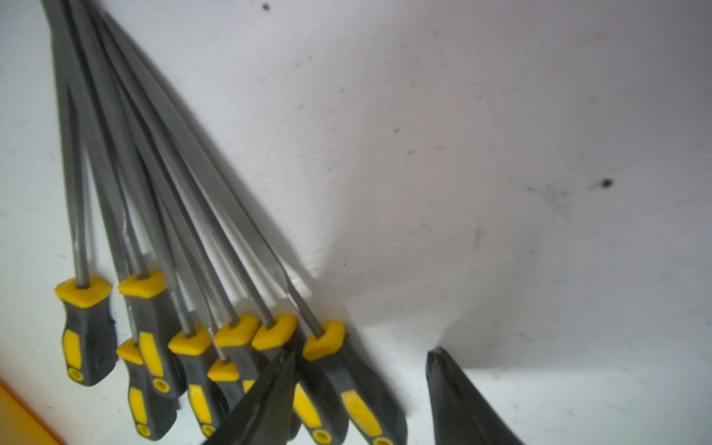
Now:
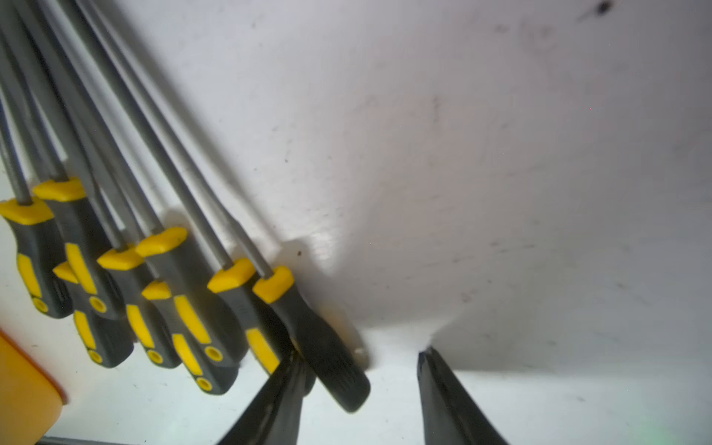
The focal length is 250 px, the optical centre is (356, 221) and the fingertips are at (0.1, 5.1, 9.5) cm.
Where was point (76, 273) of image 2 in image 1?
[144, 357]
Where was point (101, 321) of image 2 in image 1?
[155, 397]
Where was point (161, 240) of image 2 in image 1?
[240, 332]
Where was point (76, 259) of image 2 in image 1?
[148, 346]
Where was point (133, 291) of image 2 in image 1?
[197, 372]
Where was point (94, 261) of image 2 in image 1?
[164, 348]
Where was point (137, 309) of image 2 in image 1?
[200, 389]
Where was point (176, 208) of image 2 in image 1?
[249, 299]
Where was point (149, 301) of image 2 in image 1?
[213, 382]
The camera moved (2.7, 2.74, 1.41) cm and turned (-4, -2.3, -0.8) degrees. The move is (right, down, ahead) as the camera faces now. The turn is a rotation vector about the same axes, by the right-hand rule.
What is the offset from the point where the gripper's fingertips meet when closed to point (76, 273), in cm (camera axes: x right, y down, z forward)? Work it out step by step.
Match in image 1: (144, 357)
Lens distortion: small
Corrected for the turn = (144, 357) rotated by (4, 2.3, 0.8) degrees = (166, 329)
Shift in x = 166 - 76 = 90 px
Pixels from centre = 166 - 356 = -190 px
Depth = (focal length · move right - pixels from centre · move ahead) / shift = (250 · 2.7 - (-190) · 1.41) / 90 = (675 - (-267.9)) / 90 = 942.9 / 90 = 10.5 cm
Right of the camera = (x - centre x) · depth / focal length = (76 - 356) · 10.5 / 250 = -11.8 cm
Down from the camera = (y - centre y) · depth / focal length = (273 - 221) · 10.5 / 250 = 2.2 cm
Offset = (right, down, depth) - fingertips = (-11.8, 2.2, 10.5) - (0.1, 5.1, 9.5) = (-11.9, -2.9, 1.0) cm
If I closed now, would that point be between the fingertips? no
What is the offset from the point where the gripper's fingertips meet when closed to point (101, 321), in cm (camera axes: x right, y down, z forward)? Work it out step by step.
Match in image 1: (155, 397)
Lens distortion: small
Corrected for the turn = (155, 397) rotated by (4, 2.3, 0.8) degrees = (177, 365)
Shift in x = 177 - 101 = 76 px
Pixels from centre = 177 - 356 = -179 px
Depth = (focal length · move right - pixels from centre · move ahead) / shift = (250 · 2.7 - (-179) · 1.41) / 76 = (675 - (-252.39)) / 76 = 927.39 / 76 = 12.2 cm
Right of the camera ≈ -12.5 cm
Down from the camera ≈ 4.6 cm
Offset = (right, down, depth) - fingertips = (-12.5, 4.6, 12.2) - (0.1, 5.1, 9.5) = (-12.6, -0.5, 2.7) cm
If I closed now, would that point be between the fingertips? no
